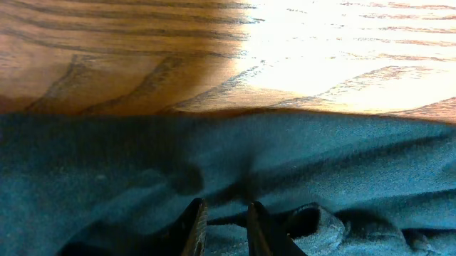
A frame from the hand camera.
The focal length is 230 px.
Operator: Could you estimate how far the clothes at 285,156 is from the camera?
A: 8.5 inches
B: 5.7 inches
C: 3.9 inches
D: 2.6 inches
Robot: C
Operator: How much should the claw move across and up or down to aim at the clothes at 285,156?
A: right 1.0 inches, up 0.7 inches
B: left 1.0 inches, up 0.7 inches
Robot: A
